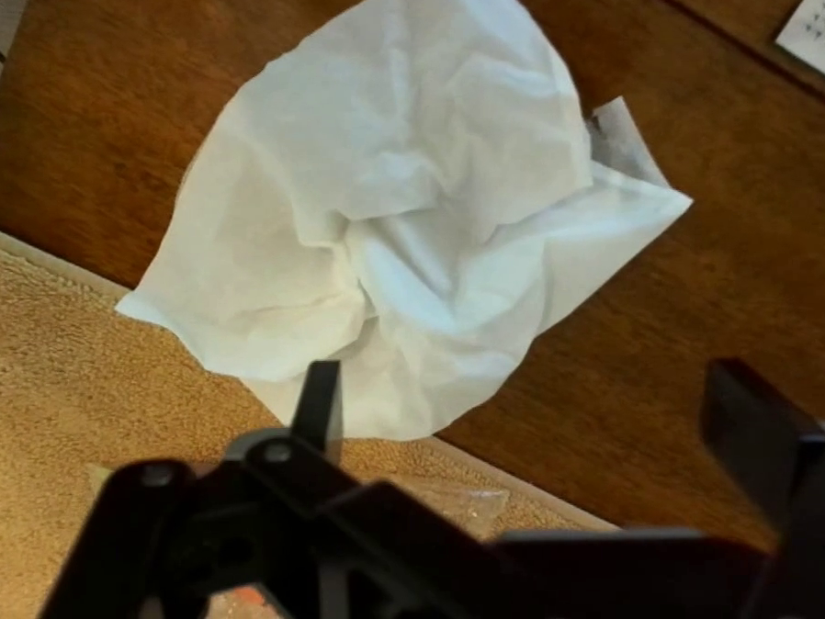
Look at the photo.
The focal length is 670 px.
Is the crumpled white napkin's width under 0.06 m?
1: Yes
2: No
2
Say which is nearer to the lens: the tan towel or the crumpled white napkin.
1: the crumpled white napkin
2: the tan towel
1
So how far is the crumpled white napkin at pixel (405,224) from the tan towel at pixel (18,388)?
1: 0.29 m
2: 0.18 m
2
